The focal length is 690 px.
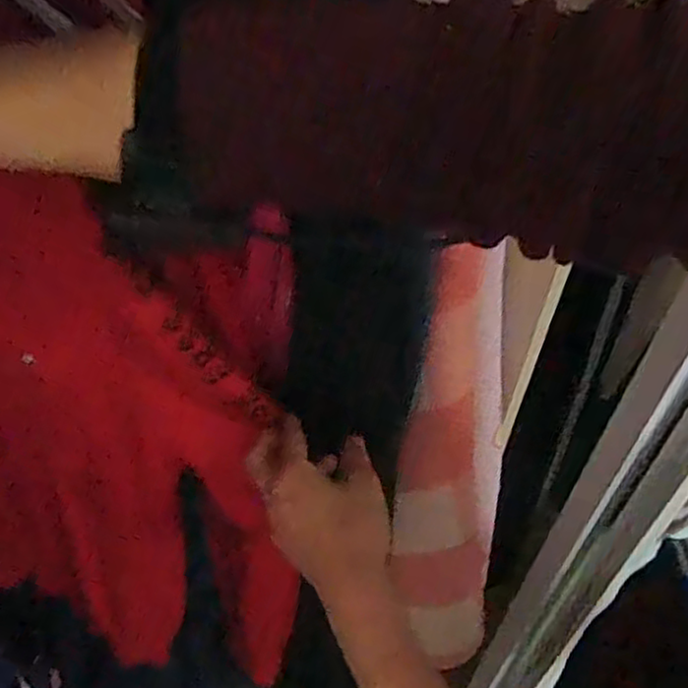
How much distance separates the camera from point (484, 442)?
2.248ft

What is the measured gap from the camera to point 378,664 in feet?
1.11

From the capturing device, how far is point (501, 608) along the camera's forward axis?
0.72 m

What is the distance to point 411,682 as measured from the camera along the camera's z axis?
0.34 meters

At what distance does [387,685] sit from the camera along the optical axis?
0.33 meters

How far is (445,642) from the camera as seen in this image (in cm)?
74.5

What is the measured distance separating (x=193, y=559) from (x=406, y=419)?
0.921 ft

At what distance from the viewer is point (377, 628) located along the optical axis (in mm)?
356

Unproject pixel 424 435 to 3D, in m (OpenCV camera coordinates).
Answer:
(0.067, 0.080, 0.586)

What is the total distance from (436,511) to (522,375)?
15.4 cm

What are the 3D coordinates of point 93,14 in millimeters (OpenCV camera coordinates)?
(-163, -209, 457)

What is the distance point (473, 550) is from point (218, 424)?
1.022 feet

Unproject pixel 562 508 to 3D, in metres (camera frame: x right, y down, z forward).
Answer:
(0.226, 0.176, 0.730)

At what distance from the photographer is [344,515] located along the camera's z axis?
0.41 metres

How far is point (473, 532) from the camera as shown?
681mm

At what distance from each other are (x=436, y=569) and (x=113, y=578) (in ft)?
1.05

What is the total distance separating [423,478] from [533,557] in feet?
0.73
